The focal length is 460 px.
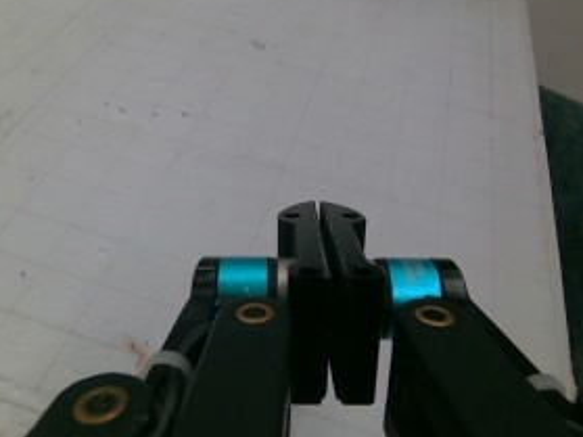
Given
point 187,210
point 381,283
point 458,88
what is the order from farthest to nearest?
point 458,88 → point 187,210 → point 381,283

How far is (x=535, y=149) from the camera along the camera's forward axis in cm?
23.4

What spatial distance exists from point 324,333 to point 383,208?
128 mm

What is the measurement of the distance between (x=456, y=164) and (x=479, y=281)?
6.5 cm

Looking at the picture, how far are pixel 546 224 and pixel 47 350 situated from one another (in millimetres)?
205

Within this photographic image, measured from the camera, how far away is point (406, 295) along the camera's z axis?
0.257ft

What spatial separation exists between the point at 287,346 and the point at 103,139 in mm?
175

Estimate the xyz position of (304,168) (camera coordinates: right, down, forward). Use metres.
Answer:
(0.005, -0.023, 0.208)

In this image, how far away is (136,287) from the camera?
0.531 ft

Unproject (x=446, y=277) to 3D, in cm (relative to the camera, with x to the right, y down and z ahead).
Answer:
(2.7, 1.0, 8.0)

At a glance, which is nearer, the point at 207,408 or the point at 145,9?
the point at 207,408

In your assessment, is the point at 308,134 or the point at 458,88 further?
the point at 458,88

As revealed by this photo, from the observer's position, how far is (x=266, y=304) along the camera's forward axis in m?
0.07

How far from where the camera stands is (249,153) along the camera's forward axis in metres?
0.21

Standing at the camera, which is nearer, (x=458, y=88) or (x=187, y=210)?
(x=187, y=210)

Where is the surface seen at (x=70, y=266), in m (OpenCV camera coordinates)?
(-0.082, 0.018, 0.164)

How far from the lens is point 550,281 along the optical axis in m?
0.18

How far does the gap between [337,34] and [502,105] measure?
10.5cm

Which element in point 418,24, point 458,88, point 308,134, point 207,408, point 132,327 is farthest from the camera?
point 418,24

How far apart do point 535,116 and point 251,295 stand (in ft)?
0.76

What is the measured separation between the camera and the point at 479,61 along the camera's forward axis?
0.914ft

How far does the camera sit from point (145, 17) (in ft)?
0.89

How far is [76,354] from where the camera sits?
5.69 inches
